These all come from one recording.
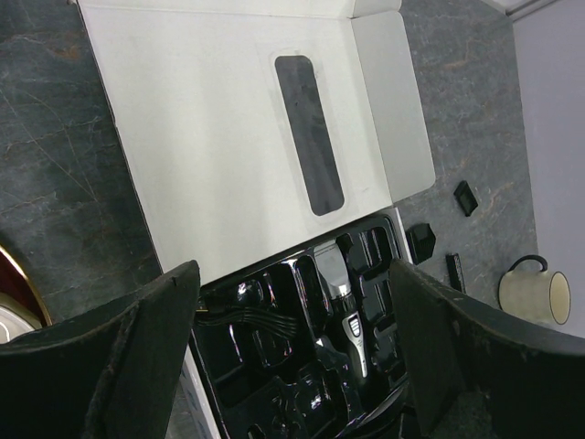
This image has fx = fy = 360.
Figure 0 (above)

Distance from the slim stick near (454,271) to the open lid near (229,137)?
They're about 43.0 cm apart.

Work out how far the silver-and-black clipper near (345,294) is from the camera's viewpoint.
Maybe 37.4 cm.

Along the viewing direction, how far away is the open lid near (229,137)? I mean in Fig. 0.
Depth: 29.2 cm.

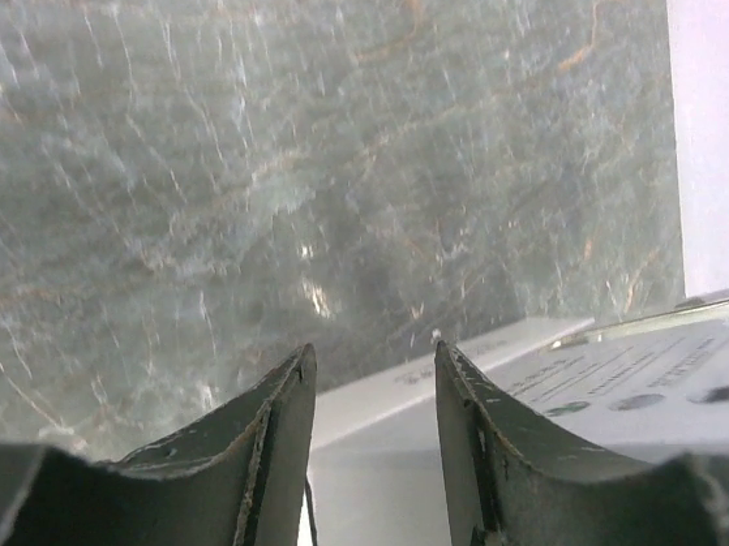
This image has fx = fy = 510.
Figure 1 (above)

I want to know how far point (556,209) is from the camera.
Maybe 44.6 cm.

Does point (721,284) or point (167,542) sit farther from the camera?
My answer is point (721,284).

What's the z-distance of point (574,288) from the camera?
Somewhere near 46.8 cm.

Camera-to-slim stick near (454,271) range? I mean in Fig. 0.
I'd say 56.1 cm.

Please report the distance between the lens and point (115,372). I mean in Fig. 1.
Point (115,372) sits about 21.3 cm away.

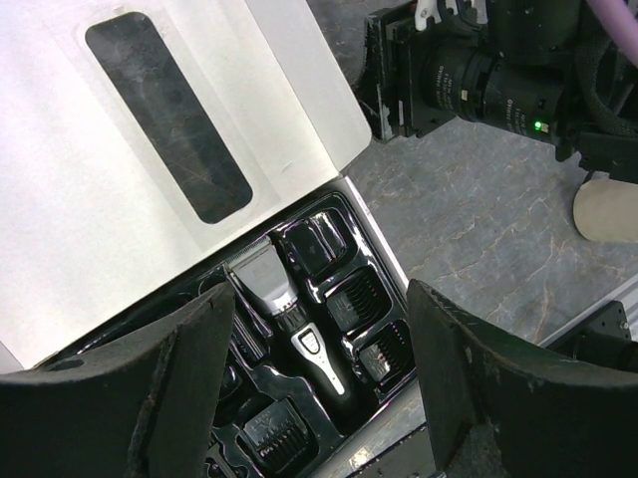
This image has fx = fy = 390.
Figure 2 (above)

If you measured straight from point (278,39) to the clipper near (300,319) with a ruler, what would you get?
Roughly 21.8 cm.

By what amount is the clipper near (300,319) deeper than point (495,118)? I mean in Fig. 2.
Something like 7.1 cm.

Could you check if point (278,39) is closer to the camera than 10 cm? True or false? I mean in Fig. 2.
False.

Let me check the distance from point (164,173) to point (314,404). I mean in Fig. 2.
They're about 22.1 cm apart.

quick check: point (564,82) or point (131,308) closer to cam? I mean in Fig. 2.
That's point (564,82).

